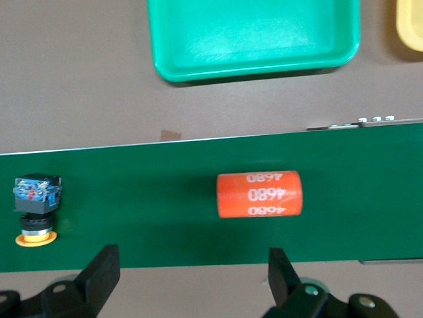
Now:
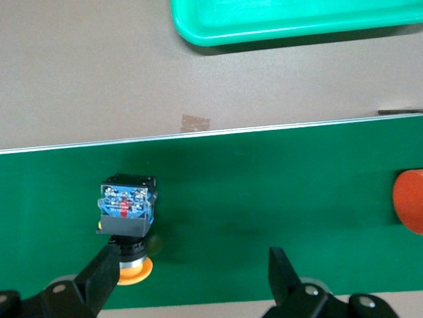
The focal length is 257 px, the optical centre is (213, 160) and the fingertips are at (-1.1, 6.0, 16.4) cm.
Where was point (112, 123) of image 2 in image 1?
[110, 135]
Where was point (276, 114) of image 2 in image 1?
[230, 130]
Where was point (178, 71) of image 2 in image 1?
[158, 99]
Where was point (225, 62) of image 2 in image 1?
[192, 92]
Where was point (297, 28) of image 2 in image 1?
[239, 70]
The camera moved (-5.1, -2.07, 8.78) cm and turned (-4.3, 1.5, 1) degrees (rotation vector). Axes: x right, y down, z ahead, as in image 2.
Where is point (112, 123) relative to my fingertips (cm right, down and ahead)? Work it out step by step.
Match in image 1: (110, 135)
Lens distortion: small
Corrected for the turn = (110, 135) rotated by (4.3, -1.5, -1) degrees = (100, 117)
Parallax in x = 100 − 112 = -12 px
Pixels from centre = 100 − 213 = -113 px
Depth = (focal length × move right − pixels from centre × move ahead) ÷ parallax = (257 × (-5.1) − (-113) × 8.78) ÷ (-12) = (-1310.7 − (-992.14)) ÷ (-12) = -318.56 ÷ (-12) = 26.5 cm
Right of the camera = (x − centre x) × depth ÷ focal length = (112 − 213) × 26.5 ÷ 257 = -10.4 cm
Down from the camera = (y − centre y) × depth ÷ focal length = (123 − 160) × 26.5 ÷ 257 = -3.8 cm
Offset = (right, down, depth) − fingertips = (-10.4, -3.8, 26.5) − (-1.1, 6.0, 16.4) = (-9.3, -9.8, 10.1) cm
Would closing now pinch that exact spot? no
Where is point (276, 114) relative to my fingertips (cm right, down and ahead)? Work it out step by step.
Match in image 1: (230, 130)
Lens distortion: small
Corrected for the turn = (230, 130) rotated by (4.3, -1.5, -1) degrees = (223, 110)
Parallax in x = 223 − 276 = -53 px
Pixels from centre = 223 − 213 = 10 px
Depth = (focal length × move right − pixels from centre × move ahead) ÷ parallax = (257 × (-5.1) − 10 × 8.78) ÷ (-53) = (-1310.7 − 87.8) ÷ (-53) = -1398.5 ÷ (-53) = 26.4 cm
Right of the camera = (x − centre x) × depth ÷ focal length = (276 − 213) × 26.4 ÷ 257 = 6.5 cm
Down from the camera = (y − centre y) × depth ÷ focal length = (114 − 160) × 26.4 ÷ 257 = -4.7 cm
Offset = (right, down, depth) − fingertips = (6.5, -4.7, 26.4) − (-1.1, 6.0, 16.4) = (7.6, -10.7, 10.0) cm
Would closing now pinch that exact spot? no
